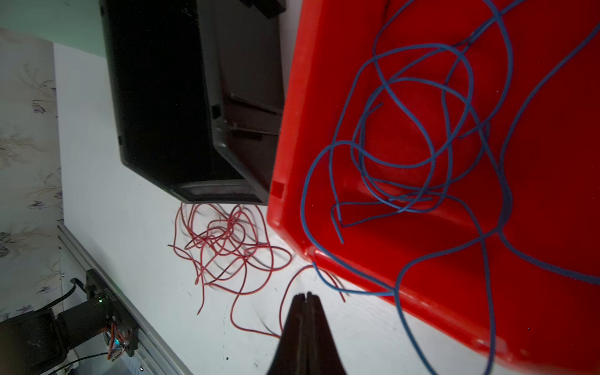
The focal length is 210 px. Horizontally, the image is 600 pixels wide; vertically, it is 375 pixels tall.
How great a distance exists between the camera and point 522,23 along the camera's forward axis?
0.105 meters

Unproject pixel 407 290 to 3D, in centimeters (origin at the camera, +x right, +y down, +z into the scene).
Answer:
(5.3, 5.0, 10.7)

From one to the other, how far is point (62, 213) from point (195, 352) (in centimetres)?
56.3

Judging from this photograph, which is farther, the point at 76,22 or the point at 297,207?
the point at 76,22

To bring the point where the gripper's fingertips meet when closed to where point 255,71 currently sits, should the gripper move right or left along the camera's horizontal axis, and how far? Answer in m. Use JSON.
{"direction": "left", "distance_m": 0.031}

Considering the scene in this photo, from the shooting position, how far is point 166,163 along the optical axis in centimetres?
18.9

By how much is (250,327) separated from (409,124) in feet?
0.802

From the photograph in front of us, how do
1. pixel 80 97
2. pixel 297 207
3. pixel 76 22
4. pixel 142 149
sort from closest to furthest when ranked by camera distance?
pixel 297 207
pixel 142 149
pixel 76 22
pixel 80 97

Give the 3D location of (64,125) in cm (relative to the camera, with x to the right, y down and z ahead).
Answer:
(-50.5, -12.0, 44.5)

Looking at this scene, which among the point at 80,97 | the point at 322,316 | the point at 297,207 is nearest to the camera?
the point at 322,316

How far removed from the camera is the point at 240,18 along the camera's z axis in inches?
5.02

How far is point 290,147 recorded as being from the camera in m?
0.093

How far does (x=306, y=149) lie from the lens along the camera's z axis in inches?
3.95

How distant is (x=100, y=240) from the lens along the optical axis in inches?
16.54

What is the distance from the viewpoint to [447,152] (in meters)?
0.125

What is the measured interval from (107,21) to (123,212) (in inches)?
11.65

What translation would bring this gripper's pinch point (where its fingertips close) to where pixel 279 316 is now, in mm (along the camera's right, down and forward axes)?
(-23, 71, 115)

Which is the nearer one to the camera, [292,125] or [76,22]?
[292,125]

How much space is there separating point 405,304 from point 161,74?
0.245 meters

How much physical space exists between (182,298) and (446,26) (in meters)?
0.385

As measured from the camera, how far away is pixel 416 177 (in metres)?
0.135

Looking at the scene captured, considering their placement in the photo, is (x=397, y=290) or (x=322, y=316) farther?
(x=397, y=290)

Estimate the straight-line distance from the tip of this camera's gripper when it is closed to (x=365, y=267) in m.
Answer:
0.041

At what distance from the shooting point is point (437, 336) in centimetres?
14.4

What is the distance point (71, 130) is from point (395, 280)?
0.628 meters

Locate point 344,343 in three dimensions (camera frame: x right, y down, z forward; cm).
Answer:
(3.6, 12.5, 17.9)

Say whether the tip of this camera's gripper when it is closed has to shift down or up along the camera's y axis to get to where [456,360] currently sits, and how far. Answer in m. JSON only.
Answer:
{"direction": "down", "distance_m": 0.058}
